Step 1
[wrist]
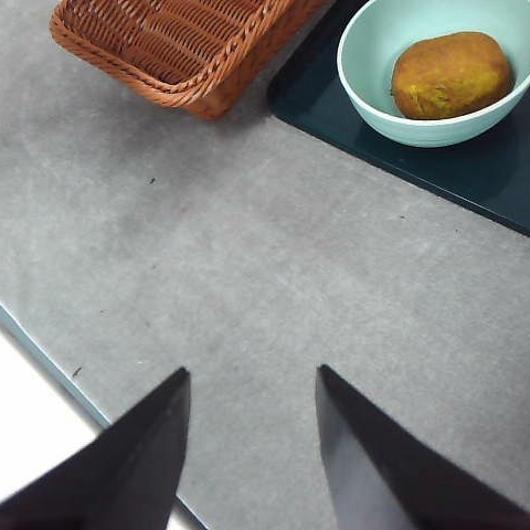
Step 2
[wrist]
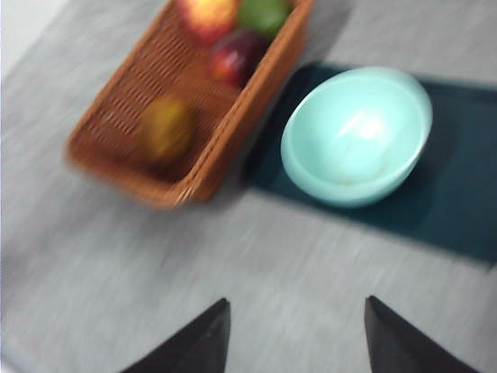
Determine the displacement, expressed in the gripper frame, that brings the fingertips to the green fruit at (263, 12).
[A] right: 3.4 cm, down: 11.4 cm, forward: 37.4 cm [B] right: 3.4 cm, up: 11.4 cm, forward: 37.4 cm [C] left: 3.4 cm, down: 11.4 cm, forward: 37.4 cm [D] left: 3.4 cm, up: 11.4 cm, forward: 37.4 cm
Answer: D
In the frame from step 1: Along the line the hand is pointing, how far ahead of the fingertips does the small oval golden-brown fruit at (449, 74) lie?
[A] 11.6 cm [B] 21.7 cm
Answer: B
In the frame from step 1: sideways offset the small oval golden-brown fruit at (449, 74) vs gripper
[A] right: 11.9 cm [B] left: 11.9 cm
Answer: A
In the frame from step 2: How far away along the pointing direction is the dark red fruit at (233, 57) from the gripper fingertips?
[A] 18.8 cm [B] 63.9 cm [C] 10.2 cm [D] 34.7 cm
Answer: D
